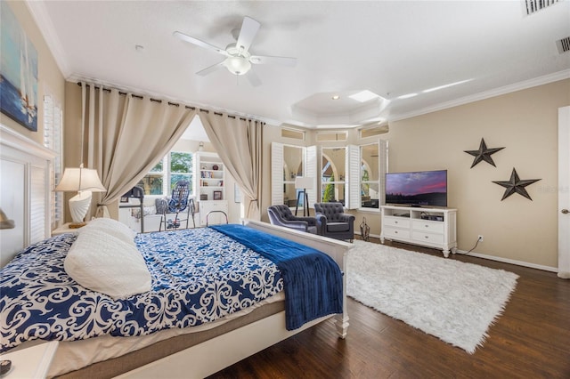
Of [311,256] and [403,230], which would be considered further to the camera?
[403,230]

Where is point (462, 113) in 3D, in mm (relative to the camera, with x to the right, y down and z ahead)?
(3180, -1363, 4141)

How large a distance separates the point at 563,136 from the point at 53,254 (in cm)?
558

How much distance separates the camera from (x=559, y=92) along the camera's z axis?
325 cm

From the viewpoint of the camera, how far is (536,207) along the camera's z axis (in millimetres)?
3432

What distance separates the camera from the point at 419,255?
3.90m

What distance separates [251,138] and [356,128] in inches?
105

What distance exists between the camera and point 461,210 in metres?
4.18

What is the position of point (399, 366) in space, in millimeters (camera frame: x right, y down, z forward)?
(799, 1234, 1614)

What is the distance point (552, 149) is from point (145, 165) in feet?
19.9

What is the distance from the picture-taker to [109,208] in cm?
360

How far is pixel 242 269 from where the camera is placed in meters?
1.60

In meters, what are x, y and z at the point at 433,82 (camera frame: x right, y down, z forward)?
(2.22, -1.61, 3.47)

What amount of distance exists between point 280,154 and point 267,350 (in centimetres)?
417

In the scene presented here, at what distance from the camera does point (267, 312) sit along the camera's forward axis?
1.64 metres

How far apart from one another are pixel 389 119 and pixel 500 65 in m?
2.22

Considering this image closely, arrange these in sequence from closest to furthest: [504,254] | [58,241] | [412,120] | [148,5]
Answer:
[58,241] → [148,5] → [504,254] → [412,120]

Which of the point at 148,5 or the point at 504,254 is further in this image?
the point at 504,254

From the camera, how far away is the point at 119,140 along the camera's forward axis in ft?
11.4

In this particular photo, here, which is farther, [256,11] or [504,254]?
[504,254]

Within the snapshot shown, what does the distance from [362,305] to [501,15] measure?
3.08m

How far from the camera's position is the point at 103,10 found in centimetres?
205

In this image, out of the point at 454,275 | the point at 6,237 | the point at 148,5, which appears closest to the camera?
the point at 6,237
